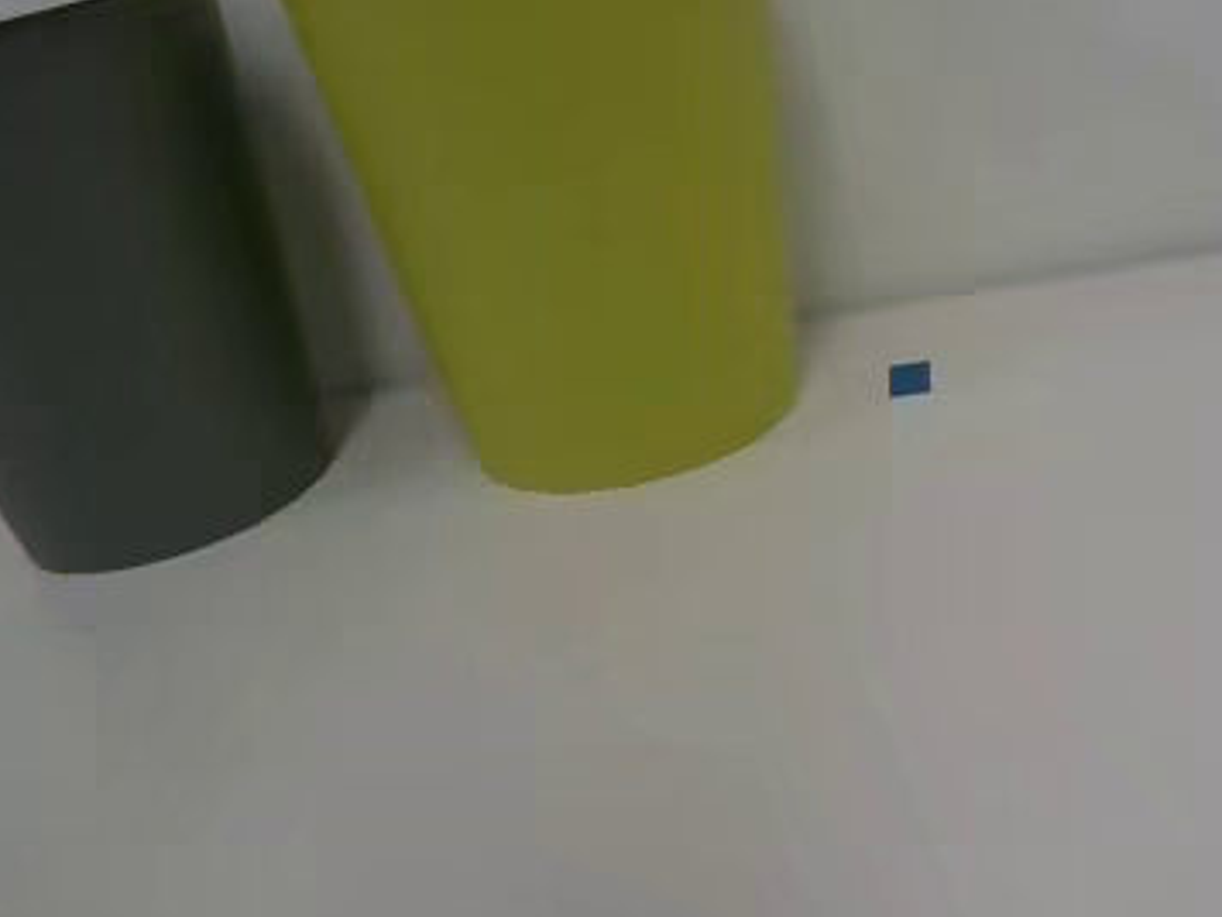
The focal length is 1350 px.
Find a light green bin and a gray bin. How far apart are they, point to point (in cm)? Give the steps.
Light green bin: pixel (581, 176), depth ~ 50.7 cm
Gray bin: pixel (101, 283), depth ~ 54.6 cm
Gap across the image ~ 20.2 cm
Depth gap = 54.6 - 50.7 = 3.9 cm
Straight-line distance = sqrt(gap across the image**2 + depth gap**2) = sqrt(20.2**2 + 3.9**2) = 20.6 cm
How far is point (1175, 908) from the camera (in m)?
0.314
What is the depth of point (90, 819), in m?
0.440
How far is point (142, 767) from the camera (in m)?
0.461
